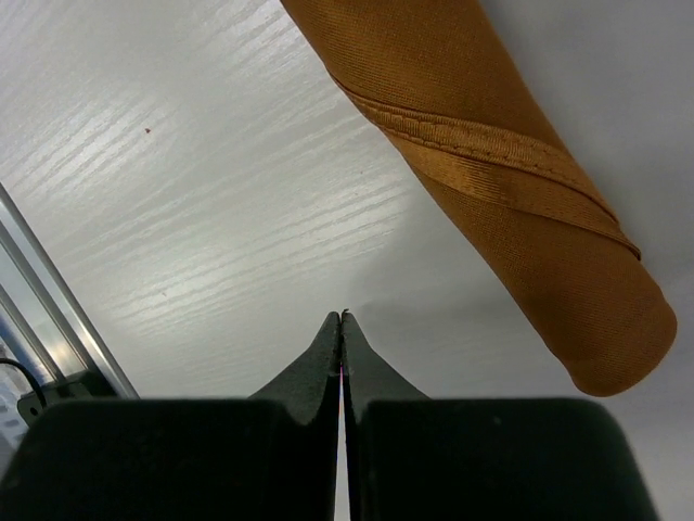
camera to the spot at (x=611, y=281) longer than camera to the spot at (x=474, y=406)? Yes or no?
yes
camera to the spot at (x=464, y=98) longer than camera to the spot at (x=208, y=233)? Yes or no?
no
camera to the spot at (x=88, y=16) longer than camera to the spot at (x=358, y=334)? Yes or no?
yes
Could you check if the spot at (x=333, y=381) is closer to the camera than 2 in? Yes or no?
no
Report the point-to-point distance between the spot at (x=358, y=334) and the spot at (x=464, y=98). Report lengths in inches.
Around 2.6 in, point to point.
